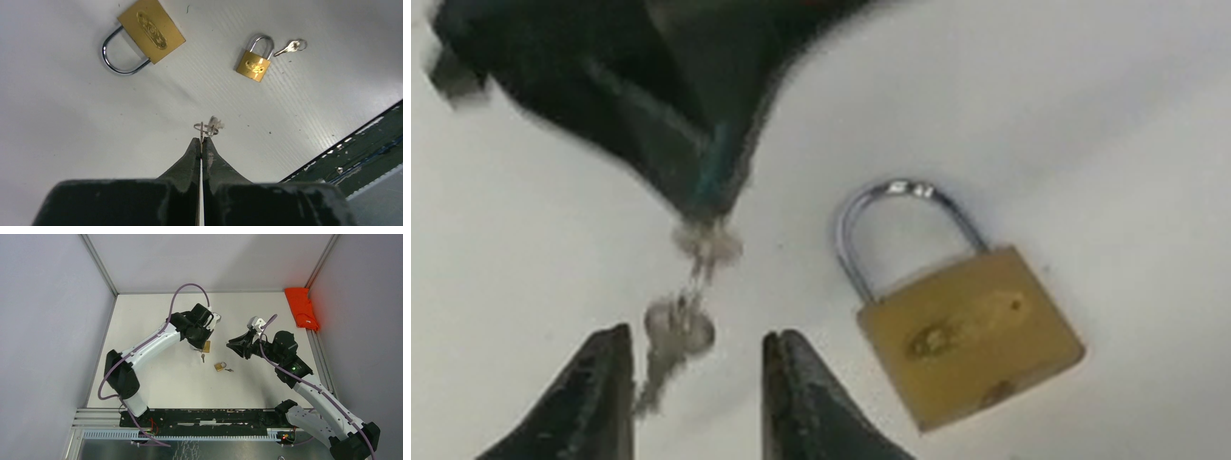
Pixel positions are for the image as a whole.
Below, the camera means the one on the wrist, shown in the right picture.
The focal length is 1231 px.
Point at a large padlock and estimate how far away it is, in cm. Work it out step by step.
Position in the image: (965, 331)
Endpoints: (867, 337), (1017, 251)
Size in pixels = √((1017 − 867)² + (337 − 251)²) = 173 px
True size ≈ 6.6 cm
Depth = focal length × true size ÷ size in pixels = 1231 × 6.6 ÷ 173 = 47.0 cm
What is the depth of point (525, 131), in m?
0.527
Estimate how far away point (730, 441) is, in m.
0.440
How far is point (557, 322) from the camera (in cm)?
47.4
